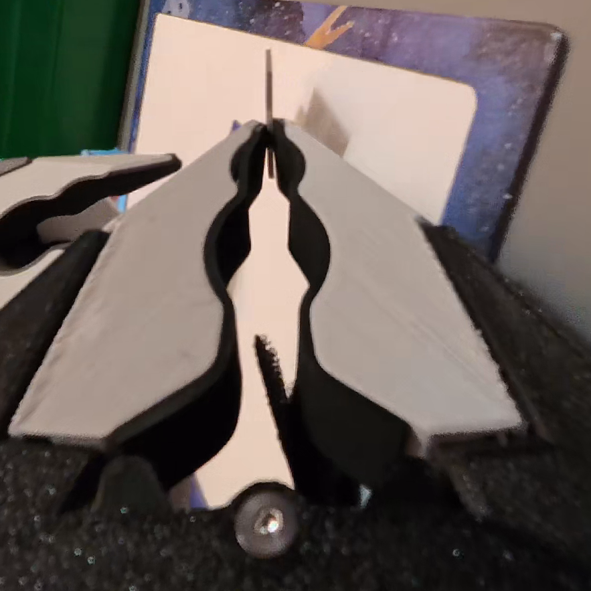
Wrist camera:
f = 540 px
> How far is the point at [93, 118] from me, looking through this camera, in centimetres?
Depth: 37.4 cm.
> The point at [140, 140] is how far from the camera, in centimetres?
Approximately 33.7 cm.
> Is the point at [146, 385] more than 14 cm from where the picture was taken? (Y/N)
N
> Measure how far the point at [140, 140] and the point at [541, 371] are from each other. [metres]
Best guess: 0.315 m.
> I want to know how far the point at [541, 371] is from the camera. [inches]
It's about 3.0 in away.
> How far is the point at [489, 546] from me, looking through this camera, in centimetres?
Somewhere near 5.7 cm.
